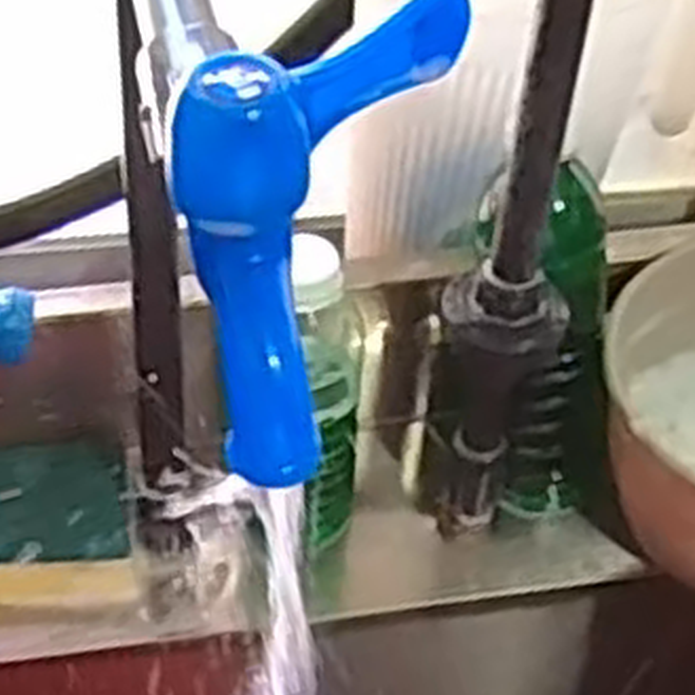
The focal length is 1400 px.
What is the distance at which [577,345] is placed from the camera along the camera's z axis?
0.655 meters

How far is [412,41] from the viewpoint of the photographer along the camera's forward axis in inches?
11.30

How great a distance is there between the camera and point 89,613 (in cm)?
66.8

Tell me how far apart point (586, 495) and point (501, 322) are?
0.494 ft

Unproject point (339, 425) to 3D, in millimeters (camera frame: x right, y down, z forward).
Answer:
(-4, 36, 652)

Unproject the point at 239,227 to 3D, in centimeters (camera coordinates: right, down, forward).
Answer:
(-2.2, -2.5, 28.5)

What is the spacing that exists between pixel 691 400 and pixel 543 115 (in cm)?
24.7

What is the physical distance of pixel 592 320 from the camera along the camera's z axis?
0.646 m

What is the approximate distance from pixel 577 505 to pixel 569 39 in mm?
285

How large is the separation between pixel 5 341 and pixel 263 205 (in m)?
0.359

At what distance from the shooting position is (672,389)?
2.377ft

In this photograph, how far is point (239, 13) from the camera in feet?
2.267

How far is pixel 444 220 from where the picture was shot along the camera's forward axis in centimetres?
70.1

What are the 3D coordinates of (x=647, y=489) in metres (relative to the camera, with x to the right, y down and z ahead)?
(0.138, 0.065, 0.653)

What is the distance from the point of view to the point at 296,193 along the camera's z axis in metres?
0.290

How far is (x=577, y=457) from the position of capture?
69.4 centimetres

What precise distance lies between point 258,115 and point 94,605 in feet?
1.453
